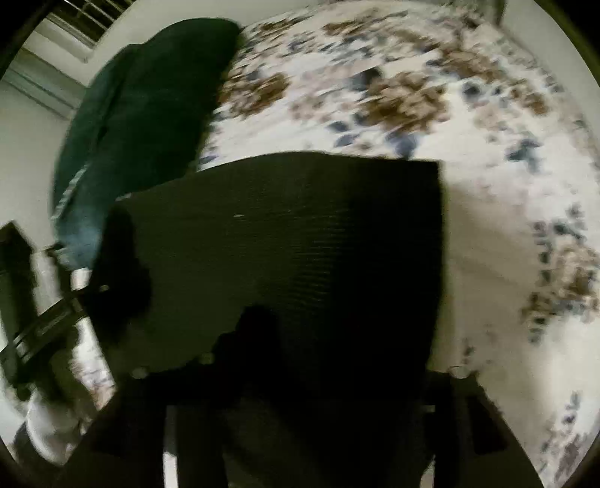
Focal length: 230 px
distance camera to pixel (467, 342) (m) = 0.17
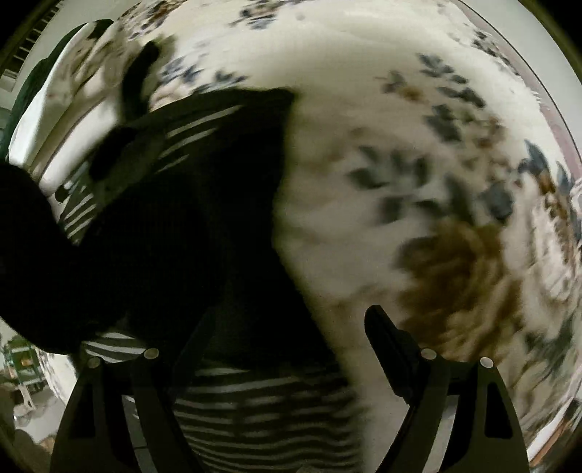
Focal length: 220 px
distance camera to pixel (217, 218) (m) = 0.18
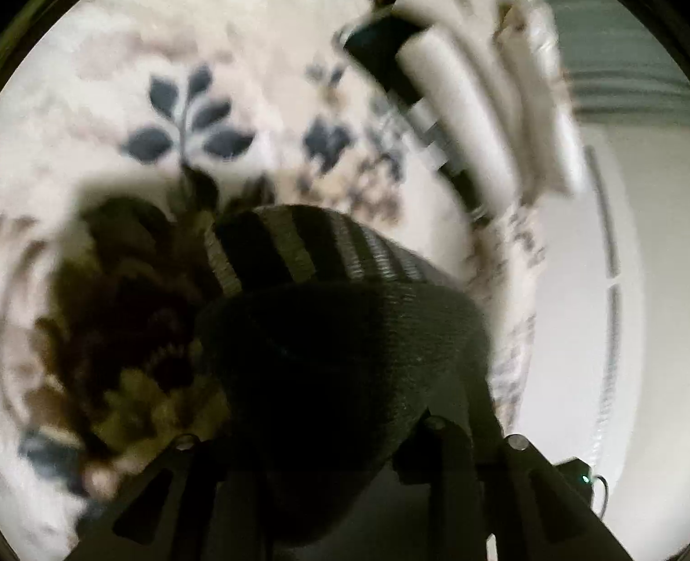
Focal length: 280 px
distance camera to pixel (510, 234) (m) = 0.47
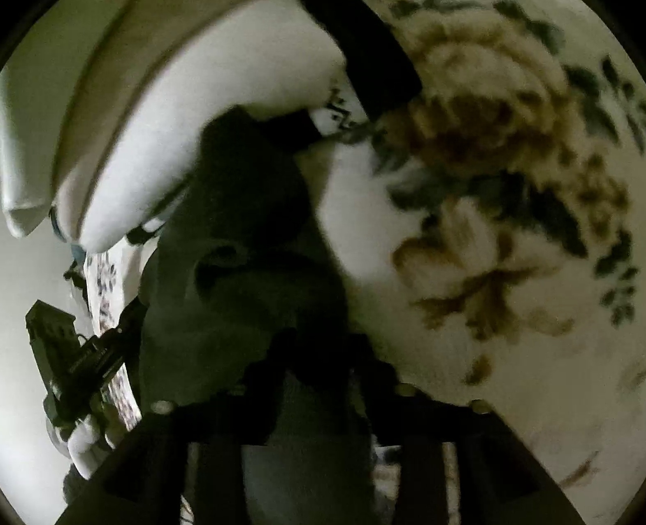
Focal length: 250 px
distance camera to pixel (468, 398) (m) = 0.08
